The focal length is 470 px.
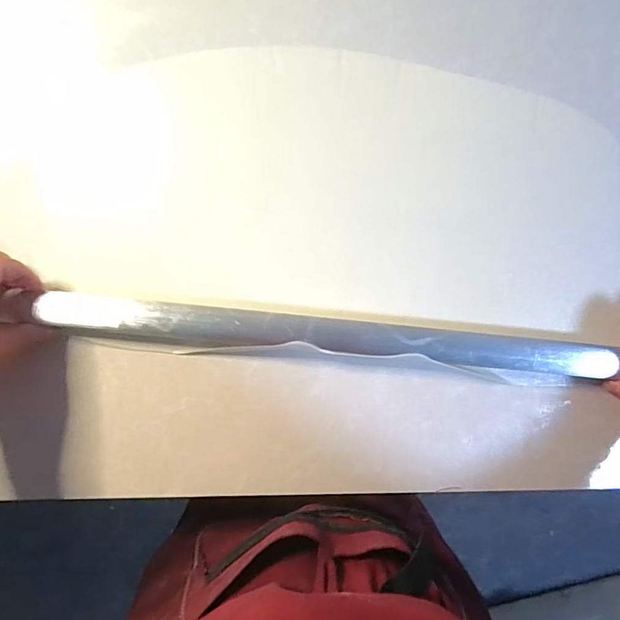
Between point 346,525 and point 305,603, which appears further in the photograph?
point 346,525

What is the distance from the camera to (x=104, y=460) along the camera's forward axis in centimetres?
42.8

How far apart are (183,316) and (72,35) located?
0.235 meters

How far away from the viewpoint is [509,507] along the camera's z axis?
142.3cm

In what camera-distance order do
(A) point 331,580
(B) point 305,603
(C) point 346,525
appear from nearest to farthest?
(B) point 305,603 → (A) point 331,580 → (C) point 346,525

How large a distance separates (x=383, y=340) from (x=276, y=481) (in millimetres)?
171

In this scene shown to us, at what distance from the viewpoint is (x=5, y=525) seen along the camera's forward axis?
1.470m

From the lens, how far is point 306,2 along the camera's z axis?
0.405 m

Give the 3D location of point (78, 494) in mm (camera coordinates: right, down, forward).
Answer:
(-213, 173, 429)

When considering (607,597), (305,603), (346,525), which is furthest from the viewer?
(607,597)

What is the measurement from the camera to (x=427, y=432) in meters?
0.432

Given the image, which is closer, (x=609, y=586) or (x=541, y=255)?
(x=541, y=255)

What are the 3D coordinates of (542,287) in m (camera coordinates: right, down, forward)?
(0.217, -0.019, 0.428)

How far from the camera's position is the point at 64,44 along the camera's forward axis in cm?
40.1

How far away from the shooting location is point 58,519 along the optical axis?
5.007 feet

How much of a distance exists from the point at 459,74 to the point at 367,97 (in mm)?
79

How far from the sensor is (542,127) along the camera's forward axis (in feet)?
1.376

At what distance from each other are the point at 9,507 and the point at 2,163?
4.855 feet

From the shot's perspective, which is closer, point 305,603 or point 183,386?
point 305,603

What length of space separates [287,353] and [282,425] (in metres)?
0.068

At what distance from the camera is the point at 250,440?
0.434m

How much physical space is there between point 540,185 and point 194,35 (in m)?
0.321

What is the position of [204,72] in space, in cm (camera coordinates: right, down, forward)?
(-8.6, -19.5, 41.5)
